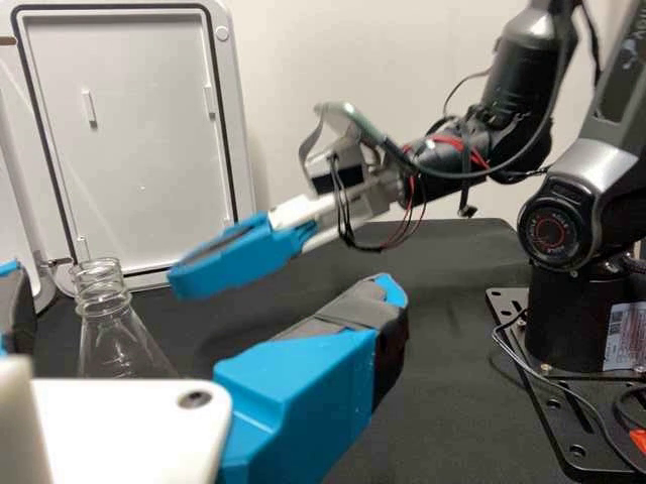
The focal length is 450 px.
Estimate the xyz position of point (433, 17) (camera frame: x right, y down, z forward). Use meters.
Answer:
(0.167, -0.332, 0.673)

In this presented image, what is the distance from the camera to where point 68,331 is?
0.507 metres

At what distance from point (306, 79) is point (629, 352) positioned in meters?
0.559

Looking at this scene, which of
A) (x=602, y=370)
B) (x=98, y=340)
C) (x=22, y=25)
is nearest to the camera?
(x=98, y=340)

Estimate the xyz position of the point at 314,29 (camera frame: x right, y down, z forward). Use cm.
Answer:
(-0.9, -32.2, 68.7)

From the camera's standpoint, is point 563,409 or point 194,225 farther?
point 194,225

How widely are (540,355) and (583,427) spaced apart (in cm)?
7.0

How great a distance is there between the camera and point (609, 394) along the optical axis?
1.109 ft

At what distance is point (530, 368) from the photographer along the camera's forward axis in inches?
14.12

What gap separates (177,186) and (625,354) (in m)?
0.500

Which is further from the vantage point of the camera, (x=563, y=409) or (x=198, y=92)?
(x=198, y=92)

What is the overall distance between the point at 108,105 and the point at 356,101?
1.189 feet

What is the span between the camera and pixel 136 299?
57.0 centimetres

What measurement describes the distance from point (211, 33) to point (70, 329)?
0.376 m

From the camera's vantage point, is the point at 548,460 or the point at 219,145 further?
the point at 219,145

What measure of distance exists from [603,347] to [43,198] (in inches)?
23.10

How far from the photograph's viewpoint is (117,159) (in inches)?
21.67

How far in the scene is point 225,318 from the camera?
0.507m

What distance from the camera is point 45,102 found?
0.513 meters

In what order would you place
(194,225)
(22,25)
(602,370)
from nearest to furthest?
(602,370) → (22,25) → (194,225)

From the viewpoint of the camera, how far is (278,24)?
27.07 inches

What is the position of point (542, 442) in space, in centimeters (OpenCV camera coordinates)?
(15.1, 13.5, 31.2)

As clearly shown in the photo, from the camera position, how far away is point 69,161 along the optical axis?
0.536 meters
